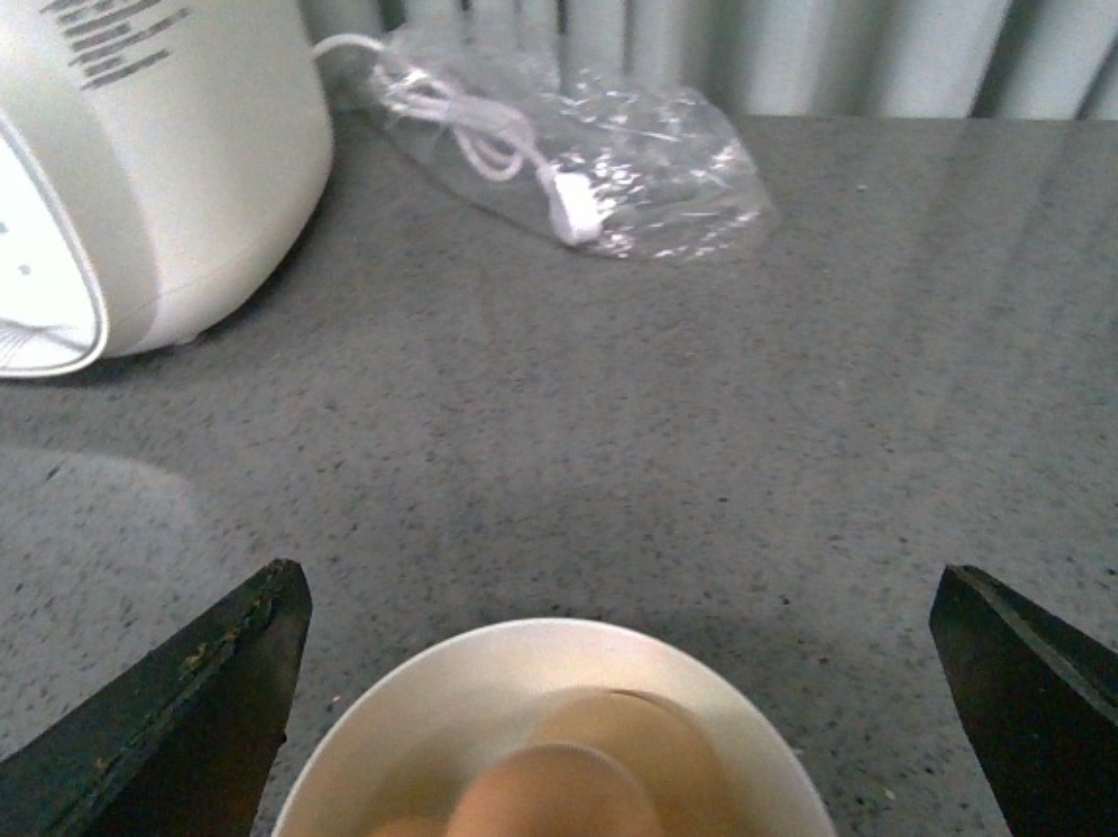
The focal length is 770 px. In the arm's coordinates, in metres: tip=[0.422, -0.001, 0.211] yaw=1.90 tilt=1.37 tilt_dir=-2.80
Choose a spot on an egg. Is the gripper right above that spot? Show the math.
Egg: at (555, 805)
Where the gripper would land: (605, 760)
Error right in the image ~ -0.010 m
Error up in the image ~ -0.007 m
Image right, in the arm's axes = (cos(yaw), sin(yaw)) = (cos(1.90), sin(1.90)) = (-0.323, 0.946)
Image up, in the arm's axes = (-sin(yaw), cos(yaw)) = (-0.946, -0.323)
Move = error right * image right + error up * image up = -0.010 * (-0.323, 0.946) + (-0.007) * (-0.946, -0.323) = (0.010, -0.007) m
Target = tip + move = (0.422, -0.001) + (0.010, -0.007) = (0.432, -0.008) m
Distance to move = sqrt(0.010**2 + (-0.007)**2) = 0.012 m
Lined up (within 0.02 m)? 0.012 < 0.02, so yes
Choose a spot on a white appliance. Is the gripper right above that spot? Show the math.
White appliance: at (128, 140)
Where the gripper would land: (605, 760)
Error right in the image ~ -0.151 m
Error up in the image ~ 0.195 m
Image right, in the arm's axes = (cos(yaw), sin(yaw)) = (cos(1.90), sin(1.90)) = (-0.323, 0.946)
Image up, in the arm's axes = (-sin(yaw), cos(yaw)) = (-0.946, -0.323)
Move = error right * image right + error up * image up = -0.151 * (-0.323, 0.946) + 0.195 * (-0.946, -0.323) = (-0.136, -0.206) m
Target = tip + move = (0.422, -0.001) + (-0.136, -0.206) = (0.286, -0.207) m
Distance to move = sqrt((-0.136)**2 + (-0.206)**2) = 0.247 m
Lined up (within 0.02 m)? 0.247 >= 0.02, so no
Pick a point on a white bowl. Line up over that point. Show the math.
White bowl: at (456, 708)
Where the gripper would land: (605, 760)
Error right in the image ~ -0.036 m
Error up in the image ~ 0.033 m
Image right, in the arm's axes = (cos(yaw), sin(yaw)) = (cos(1.90), sin(1.90)) = (-0.323, 0.946)
Image up, in the arm's axes = (-sin(yaw), cos(yaw)) = (-0.946, -0.323)
Move = error right * image right + error up * image up = -0.036 * (-0.323, 0.946) + 0.033 * (-0.946, -0.323) = (-0.020, -0.045) m
Target = tip + move = (0.422, -0.001) + (-0.020, -0.045) = (0.402, -0.046) m
Distance to move = sqrt((-0.020)**2 + (-0.045)**2) = 0.049 m
Lined up before moving (within 0.02 m)? 0.049 >= 0.02, so no
